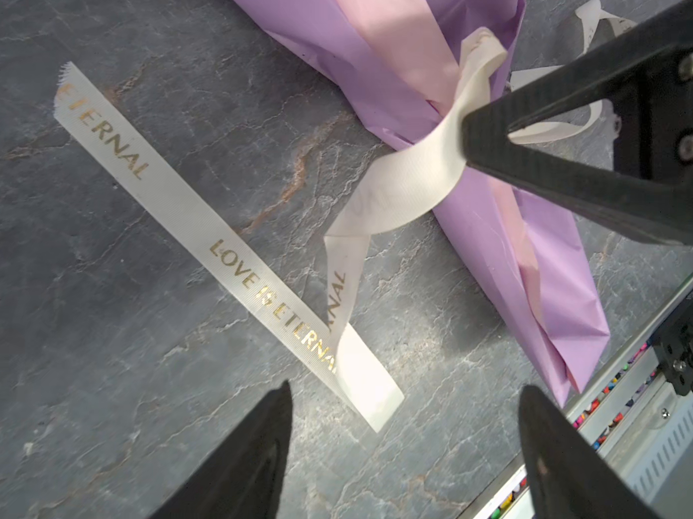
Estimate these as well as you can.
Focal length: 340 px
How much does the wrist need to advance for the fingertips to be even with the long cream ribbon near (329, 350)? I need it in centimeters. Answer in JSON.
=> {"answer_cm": 10.7}
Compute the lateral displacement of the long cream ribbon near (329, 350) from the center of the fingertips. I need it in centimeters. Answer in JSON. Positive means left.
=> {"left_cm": 4.4}
